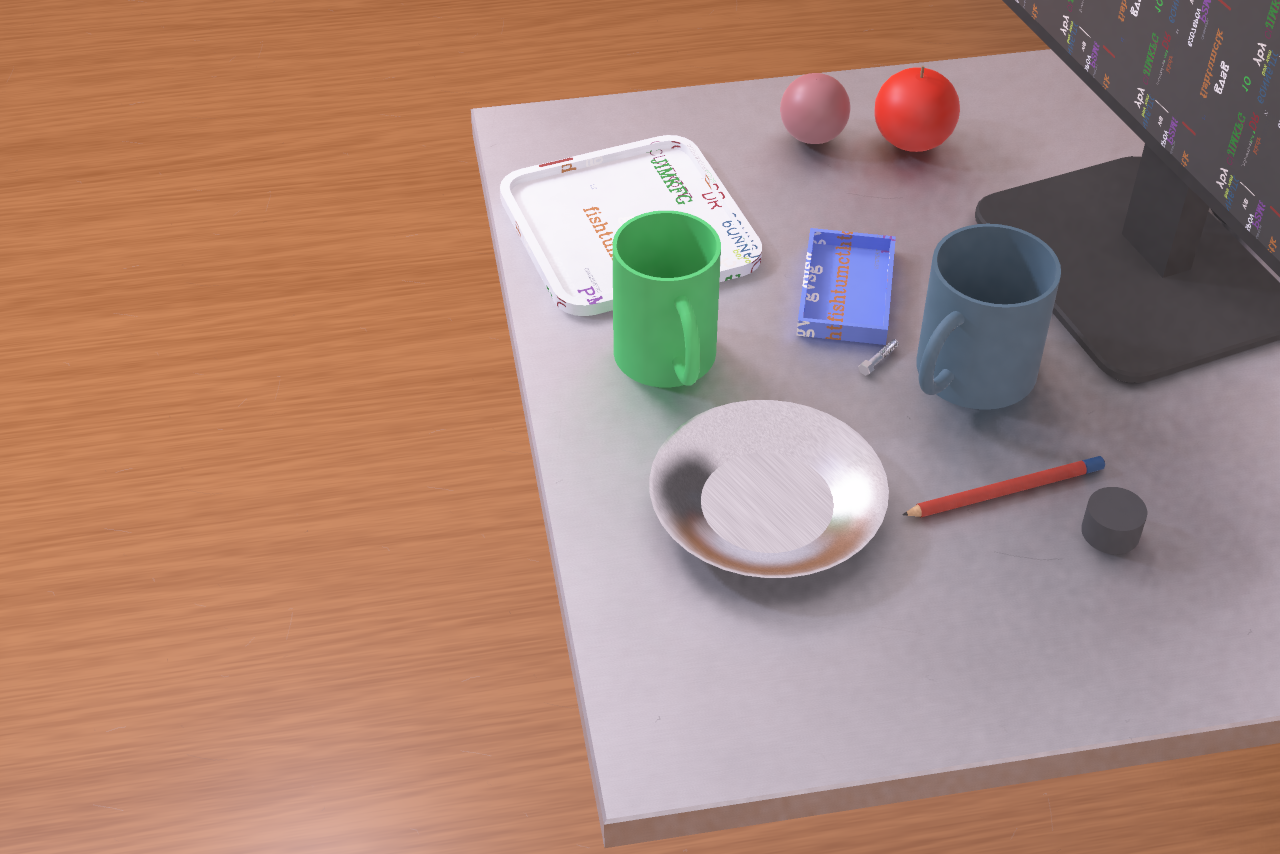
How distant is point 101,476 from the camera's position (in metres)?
2.182

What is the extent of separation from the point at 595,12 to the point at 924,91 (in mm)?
1586

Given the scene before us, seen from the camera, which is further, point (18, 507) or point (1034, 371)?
point (18, 507)

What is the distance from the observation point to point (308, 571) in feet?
6.820

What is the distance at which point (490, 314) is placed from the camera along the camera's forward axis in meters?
2.389

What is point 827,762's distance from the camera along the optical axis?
1.034m

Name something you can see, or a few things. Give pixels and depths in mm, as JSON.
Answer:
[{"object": "cap", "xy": [1114, 520], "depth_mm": 1133}, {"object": "tray", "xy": [605, 195], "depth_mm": 1393}]

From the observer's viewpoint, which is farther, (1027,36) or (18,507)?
(1027,36)

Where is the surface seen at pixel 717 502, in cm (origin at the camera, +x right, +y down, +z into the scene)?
(5.1, 5.0, 116.9)

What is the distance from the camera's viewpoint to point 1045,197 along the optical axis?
1.382 m

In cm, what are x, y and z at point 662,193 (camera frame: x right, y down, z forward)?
(1.8, -18.4, 139.5)

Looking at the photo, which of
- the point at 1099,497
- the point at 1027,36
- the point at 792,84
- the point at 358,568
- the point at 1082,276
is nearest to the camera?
the point at 1099,497

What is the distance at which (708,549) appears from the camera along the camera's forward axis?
112.7 cm

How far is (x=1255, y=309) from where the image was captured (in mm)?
1292

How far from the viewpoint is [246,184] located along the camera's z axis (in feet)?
8.470

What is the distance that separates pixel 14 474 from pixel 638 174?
1.123 meters

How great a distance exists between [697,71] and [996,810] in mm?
1364

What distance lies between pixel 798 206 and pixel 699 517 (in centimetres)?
34.0
